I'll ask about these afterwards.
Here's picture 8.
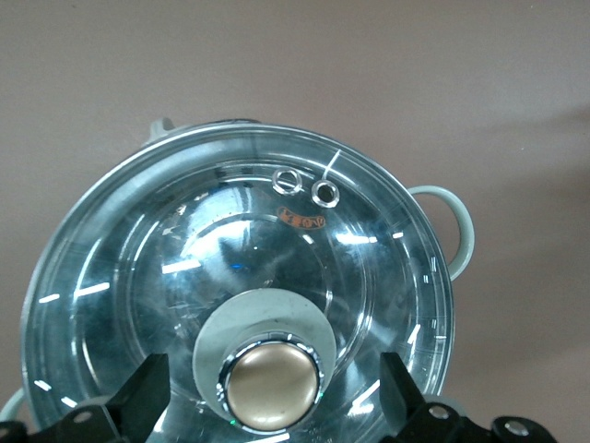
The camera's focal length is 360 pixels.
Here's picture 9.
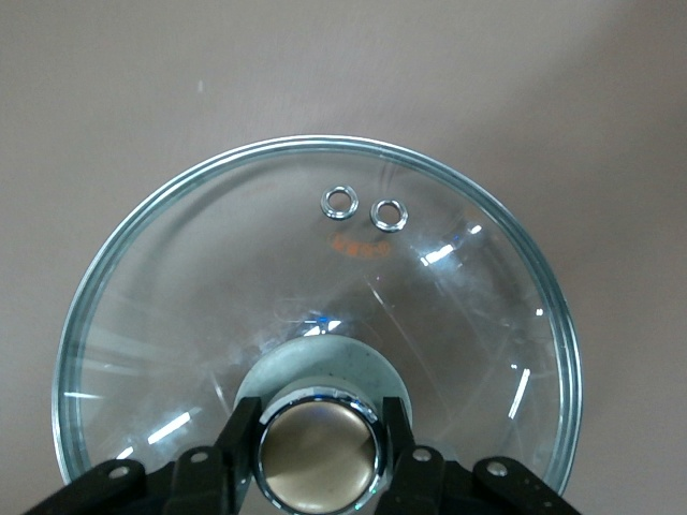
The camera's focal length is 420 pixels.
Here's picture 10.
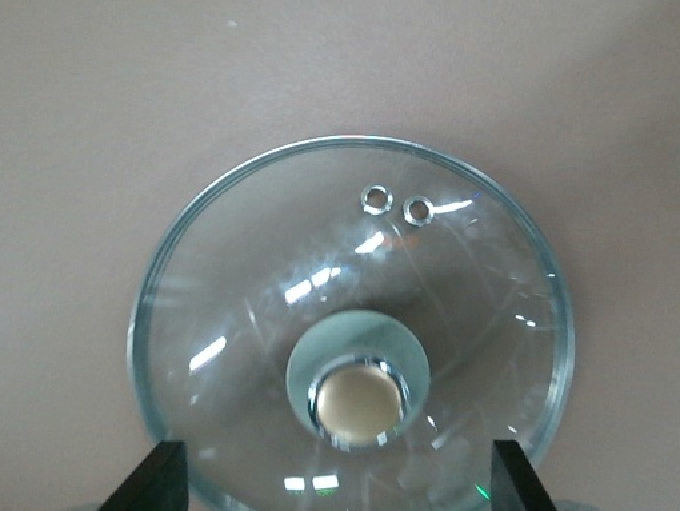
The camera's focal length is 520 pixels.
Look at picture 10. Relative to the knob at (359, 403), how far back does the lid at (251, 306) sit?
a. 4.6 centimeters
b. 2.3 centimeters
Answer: a. 4.6 centimeters
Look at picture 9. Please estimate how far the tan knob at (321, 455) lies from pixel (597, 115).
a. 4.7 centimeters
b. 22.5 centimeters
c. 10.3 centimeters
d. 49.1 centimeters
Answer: b. 22.5 centimeters
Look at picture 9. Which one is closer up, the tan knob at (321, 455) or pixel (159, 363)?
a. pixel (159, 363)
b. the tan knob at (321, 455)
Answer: b. the tan knob at (321, 455)
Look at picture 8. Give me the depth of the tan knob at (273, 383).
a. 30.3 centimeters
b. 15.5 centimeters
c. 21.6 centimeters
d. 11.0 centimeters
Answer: b. 15.5 centimeters
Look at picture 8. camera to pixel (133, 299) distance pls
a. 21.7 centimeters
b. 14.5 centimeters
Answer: a. 21.7 centimeters
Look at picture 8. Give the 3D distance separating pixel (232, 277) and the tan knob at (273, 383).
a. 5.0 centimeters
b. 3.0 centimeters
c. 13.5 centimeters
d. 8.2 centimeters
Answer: d. 8.2 centimeters
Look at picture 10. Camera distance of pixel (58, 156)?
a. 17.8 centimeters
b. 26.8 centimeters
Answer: b. 26.8 centimeters
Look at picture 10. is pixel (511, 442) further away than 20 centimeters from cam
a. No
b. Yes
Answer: a. No
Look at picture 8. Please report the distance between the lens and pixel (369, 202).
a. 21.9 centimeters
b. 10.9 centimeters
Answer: a. 21.9 centimeters
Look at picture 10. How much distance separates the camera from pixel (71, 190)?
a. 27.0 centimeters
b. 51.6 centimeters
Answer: a. 27.0 centimeters
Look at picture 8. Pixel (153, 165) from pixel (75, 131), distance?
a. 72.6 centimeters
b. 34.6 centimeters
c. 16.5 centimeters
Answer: c. 16.5 centimeters
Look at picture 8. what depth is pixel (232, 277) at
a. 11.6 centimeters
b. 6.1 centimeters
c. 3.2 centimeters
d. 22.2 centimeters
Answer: d. 22.2 centimeters
